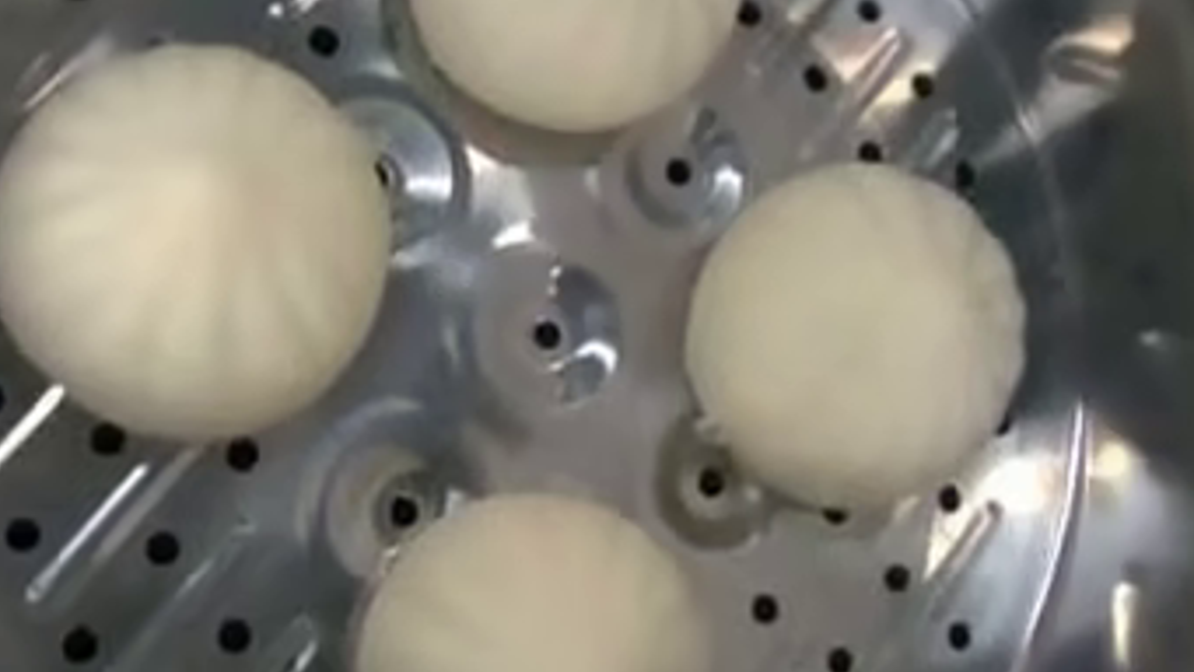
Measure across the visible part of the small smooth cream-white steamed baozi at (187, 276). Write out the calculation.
Physical size ≈ 7.3 cm
Endpoints: (187, 47), (187, 439)
Apparent size = 439 - 47 = 392 px
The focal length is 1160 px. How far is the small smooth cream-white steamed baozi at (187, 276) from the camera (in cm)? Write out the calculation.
Depth = focal length · physical size / apparent size = 1160 · 7.3 / 392 = 21.6 cm
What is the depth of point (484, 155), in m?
0.258
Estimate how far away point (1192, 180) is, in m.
0.245
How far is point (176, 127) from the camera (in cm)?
20.5
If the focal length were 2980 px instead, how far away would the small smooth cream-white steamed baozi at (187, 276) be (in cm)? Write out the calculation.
Depth = focal length · physical size / apparent size = 2980 · 7.3 / 392 = 55.5 cm
